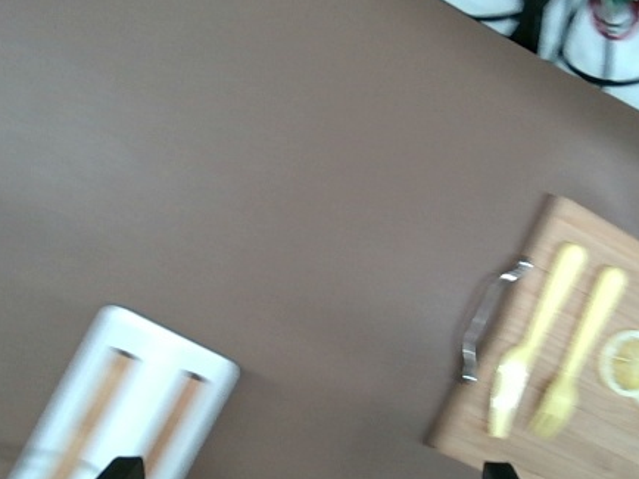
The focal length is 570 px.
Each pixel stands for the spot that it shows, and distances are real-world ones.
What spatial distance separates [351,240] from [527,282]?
6.07 inches

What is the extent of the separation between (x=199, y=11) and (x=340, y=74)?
0.116m

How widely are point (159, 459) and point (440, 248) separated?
0.280 metres

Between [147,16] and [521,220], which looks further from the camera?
[521,220]

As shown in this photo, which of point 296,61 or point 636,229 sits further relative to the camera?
point 636,229

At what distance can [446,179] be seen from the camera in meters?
0.474

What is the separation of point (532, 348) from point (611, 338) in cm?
7.8

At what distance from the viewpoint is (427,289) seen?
18.56 inches

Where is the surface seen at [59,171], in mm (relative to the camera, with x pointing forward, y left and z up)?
(431, 190, 49)

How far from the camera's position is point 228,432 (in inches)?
17.62

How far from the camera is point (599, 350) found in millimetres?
477

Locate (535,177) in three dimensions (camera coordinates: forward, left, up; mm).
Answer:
(485, -186, 53)

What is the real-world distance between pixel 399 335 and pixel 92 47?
0.321m

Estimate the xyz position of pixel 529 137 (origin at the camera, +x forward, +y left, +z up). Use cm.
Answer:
(48.5, -18.0, 8.7)

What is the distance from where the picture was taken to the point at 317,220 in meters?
0.458

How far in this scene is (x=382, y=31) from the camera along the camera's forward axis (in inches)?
18.39

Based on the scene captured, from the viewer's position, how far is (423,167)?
47.1 cm

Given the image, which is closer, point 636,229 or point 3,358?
point 3,358

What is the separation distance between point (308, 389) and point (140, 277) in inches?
6.20

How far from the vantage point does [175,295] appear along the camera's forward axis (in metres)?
0.442

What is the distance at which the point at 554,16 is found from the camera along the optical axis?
0.498 metres
